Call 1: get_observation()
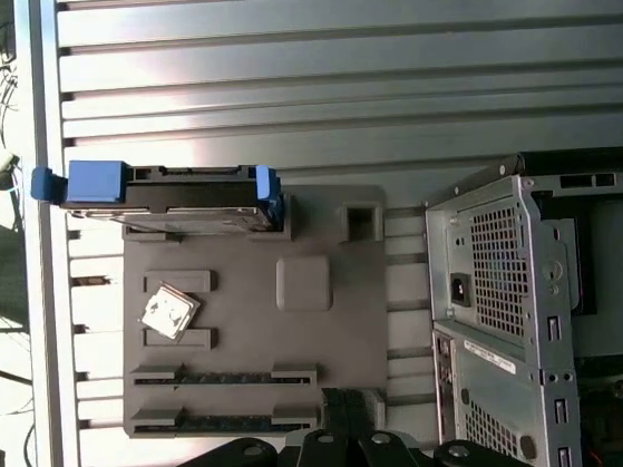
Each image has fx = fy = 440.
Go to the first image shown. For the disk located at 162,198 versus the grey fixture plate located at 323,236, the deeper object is the grey fixture plate.
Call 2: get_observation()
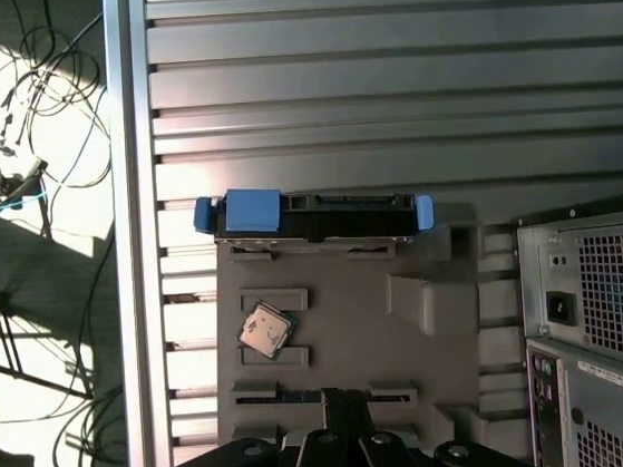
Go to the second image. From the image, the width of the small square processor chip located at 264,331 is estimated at 38 mm.
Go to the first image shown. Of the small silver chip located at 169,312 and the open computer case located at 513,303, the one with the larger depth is the small silver chip.
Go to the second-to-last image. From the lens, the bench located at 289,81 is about 380 mm away.
